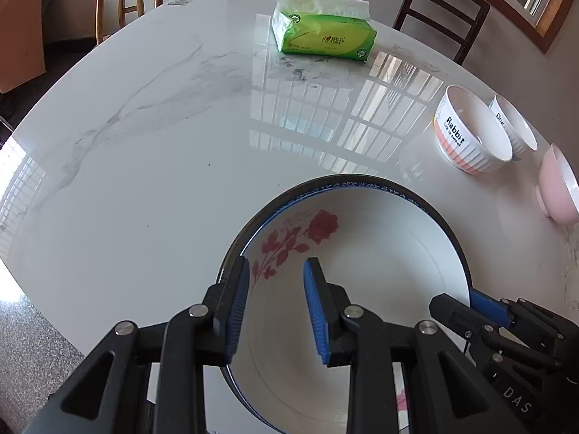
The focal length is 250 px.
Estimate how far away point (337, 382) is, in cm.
12.7
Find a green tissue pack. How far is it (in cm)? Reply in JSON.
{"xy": [310, 24], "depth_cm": 26.5}
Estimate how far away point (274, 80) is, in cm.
27.2
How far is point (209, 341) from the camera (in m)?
0.068
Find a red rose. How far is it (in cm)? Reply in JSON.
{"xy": [323, 225], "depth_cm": 16.3}
